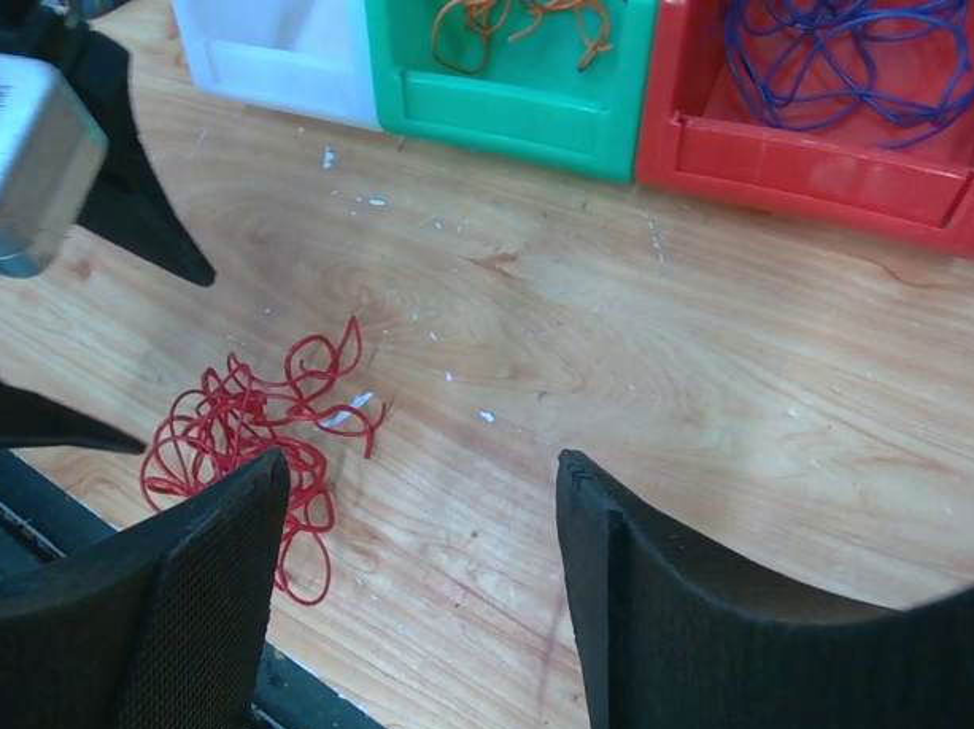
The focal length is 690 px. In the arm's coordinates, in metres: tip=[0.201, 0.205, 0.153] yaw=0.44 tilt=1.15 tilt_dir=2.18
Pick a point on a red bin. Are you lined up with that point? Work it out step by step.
Red bin: pixel (931, 194)
Going straight down, the gripper lands at: (561, 508)
Gap right in the picture ~ 0.134 m
Gap up in the picture ~ 0.095 m
Picture right, in the arm's axes = (cos(yaw), sin(yaw)) = (cos(0.44), sin(0.44)) = (0.905, 0.426)
Picture up, in the arm's axes = (-sin(yaw), cos(yaw)) = (-0.426, 0.905)
Move = gap right * picture right + gap up * picture up = 0.134 * (0.905, 0.426) + 0.095 * (-0.426, 0.905) = (0.081, 0.143) m
Target = tip + move = (0.201, 0.205) + (0.081, 0.143) = (0.282, 0.348) m
Length of the move = sqrt(0.081**2 + 0.143**2) = 0.164 m
Lined up (within 0.02 m)? 0.164 >= 0.02, so no
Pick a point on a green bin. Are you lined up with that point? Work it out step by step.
Green bin: pixel (544, 111)
Going straight down, the gripper lands at: (561, 508)
Gap right in the picture ~ 0.008 m (measured parallel to the ground, though from here the point appears left of the landing spot)
Gap up in the picture ~ 0.152 m
Picture right, in the arm's axes = (cos(yaw), sin(yaw)) = (cos(0.44), sin(0.44)) = (0.905, 0.426)
Picture up, in the arm's axes = (-sin(yaw), cos(yaw)) = (-0.426, 0.905)
Move = gap right * picture right + gap up * picture up = 0.008 * (0.905, 0.426) + 0.152 * (-0.426, 0.905) = (-0.058, 0.141) m
Target = tip + move = (0.201, 0.205) + (-0.058, 0.141) = (0.143, 0.346) m
Length of the move = sqrt((-0.058)**2 + 0.141**2) = 0.152 m
Lined up (within 0.02 m)? 0.152 >= 0.02, so no
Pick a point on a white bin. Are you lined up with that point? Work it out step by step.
White bin: pixel (277, 51)
Going straight down, the gripper lands at: (561, 508)
Gap right in the picture ~ -0.119 m
Gap up in the picture ~ 0.215 m
Picture right, in the arm's axes = (cos(yaw), sin(yaw)) = (cos(0.44), sin(0.44)) = (0.905, 0.426)
Picture up, in the arm's axes = (-sin(yaw), cos(yaw)) = (-0.426, 0.905)
Move = gap right * picture right + gap up * picture up = -0.119 * (0.905, 0.426) + 0.215 * (-0.426, 0.905) = (-0.199, 0.144) m
Target = tip + move = (0.201, 0.205) + (-0.199, 0.144) = (0.002, 0.349) m
Length of the move = sqrt((-0.199)**2 + 0.144**2) = 0.246 m
Lined up (within 0.02 m)? 0.246 >= 0.02, so no
